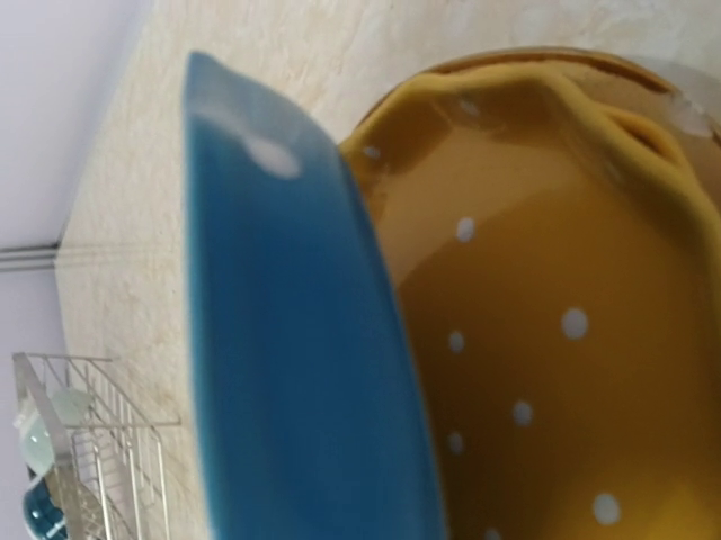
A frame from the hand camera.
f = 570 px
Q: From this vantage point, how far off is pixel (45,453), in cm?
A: The depth is 55.1 cm.
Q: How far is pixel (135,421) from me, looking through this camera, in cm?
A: About 59.9 cm.
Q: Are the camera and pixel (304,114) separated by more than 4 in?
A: Yes.
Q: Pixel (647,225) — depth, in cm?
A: It's 10.8 cm away.
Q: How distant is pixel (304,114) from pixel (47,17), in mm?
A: Around 465 mm.
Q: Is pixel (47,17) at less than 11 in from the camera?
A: No.
